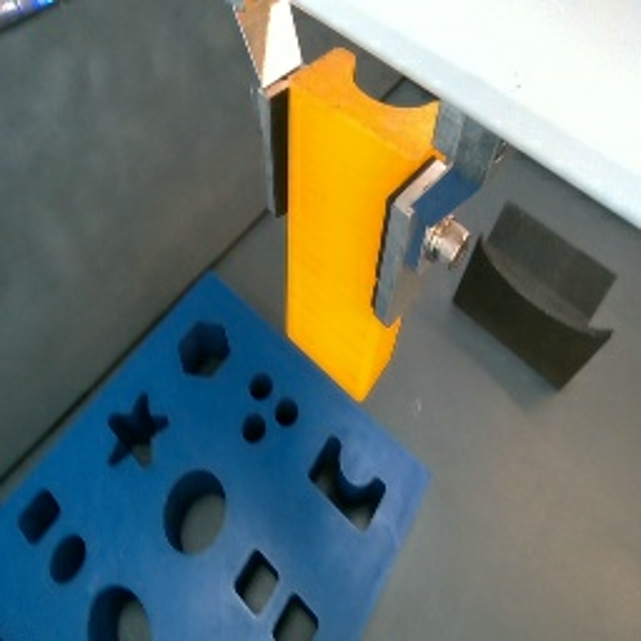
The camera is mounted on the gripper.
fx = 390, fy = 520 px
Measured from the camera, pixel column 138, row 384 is 30.8 centimeters away.
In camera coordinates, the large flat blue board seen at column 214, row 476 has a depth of 28.6 centimeters.
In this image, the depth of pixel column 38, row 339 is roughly 32.8 centimeters.
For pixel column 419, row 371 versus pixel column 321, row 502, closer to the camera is pixel column 321, row 502.
